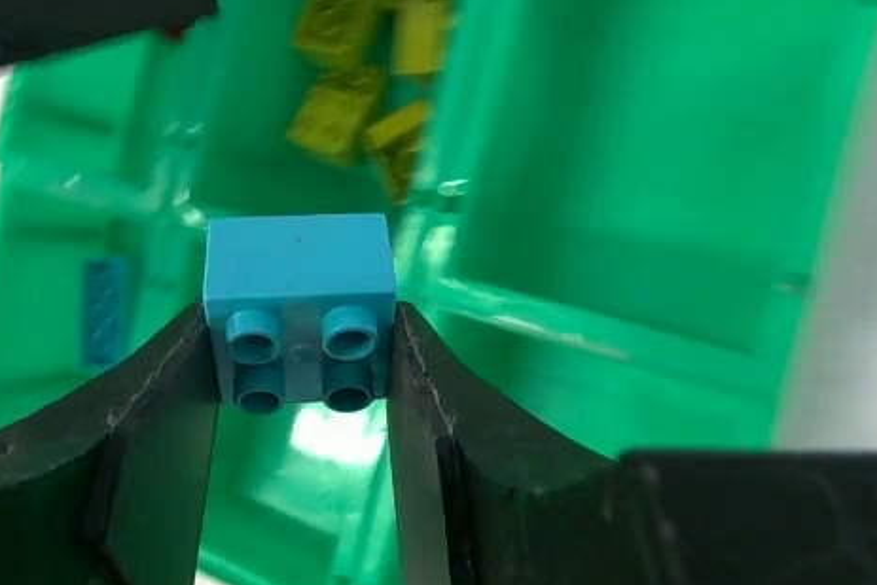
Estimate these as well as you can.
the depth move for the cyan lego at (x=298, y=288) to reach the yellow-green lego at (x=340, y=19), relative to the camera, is farther
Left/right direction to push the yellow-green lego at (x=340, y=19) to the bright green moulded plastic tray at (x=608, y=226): right.
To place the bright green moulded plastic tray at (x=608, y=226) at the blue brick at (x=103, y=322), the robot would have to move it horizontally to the left in the image.
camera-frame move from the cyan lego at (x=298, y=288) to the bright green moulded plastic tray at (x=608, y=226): 125 millimeters right, 10 millimeters up and 196 millimeters forward
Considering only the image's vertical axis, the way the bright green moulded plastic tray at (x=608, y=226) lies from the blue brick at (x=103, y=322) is up.
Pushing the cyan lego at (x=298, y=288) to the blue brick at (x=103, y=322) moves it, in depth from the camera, farther
